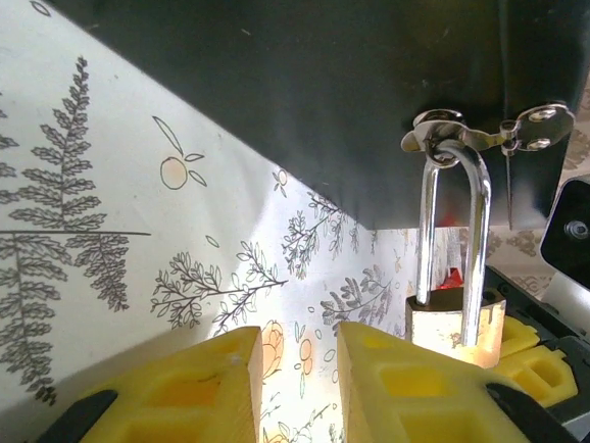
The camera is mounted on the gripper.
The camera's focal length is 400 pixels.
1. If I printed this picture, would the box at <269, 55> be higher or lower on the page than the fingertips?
higher
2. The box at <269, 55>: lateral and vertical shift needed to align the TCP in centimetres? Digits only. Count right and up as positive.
[-0.6, +6.3]
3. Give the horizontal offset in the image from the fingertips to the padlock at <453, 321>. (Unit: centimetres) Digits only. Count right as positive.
+5.1
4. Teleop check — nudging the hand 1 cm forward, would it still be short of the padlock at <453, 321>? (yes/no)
yes
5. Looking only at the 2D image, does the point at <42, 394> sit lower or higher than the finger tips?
lower
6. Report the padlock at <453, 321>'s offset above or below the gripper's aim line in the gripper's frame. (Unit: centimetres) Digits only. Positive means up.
-2.0
